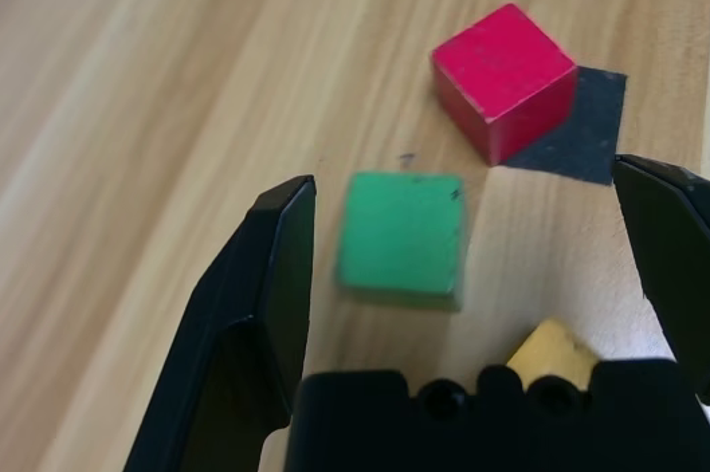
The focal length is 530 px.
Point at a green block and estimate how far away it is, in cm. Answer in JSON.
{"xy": [400, 235], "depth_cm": 17.8}
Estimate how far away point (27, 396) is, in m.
0.204
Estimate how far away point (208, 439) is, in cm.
6.7
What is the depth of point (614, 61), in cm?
23.1
